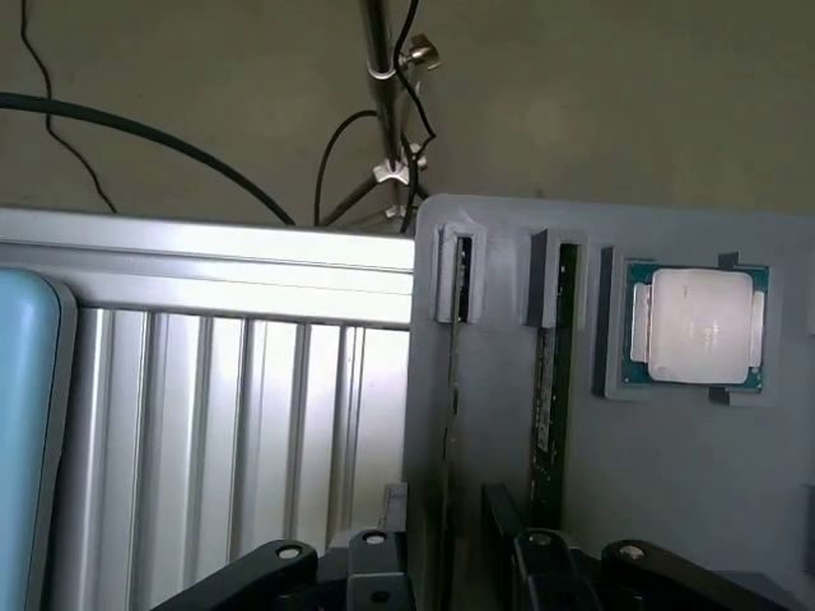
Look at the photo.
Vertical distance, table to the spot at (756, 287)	2.3 cm.
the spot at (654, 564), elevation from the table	11.7 cm.
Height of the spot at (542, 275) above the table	2.7 cm.
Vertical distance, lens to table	20.5 cm.
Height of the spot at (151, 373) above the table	0.0 cm.
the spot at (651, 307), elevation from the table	2.3 cm.
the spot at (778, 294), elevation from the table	2.0 cm.
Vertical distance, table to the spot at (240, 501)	0.0 cm.
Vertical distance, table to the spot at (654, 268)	2.2 cm.
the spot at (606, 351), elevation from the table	1.8 cm.
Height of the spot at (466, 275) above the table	2.9 cm.
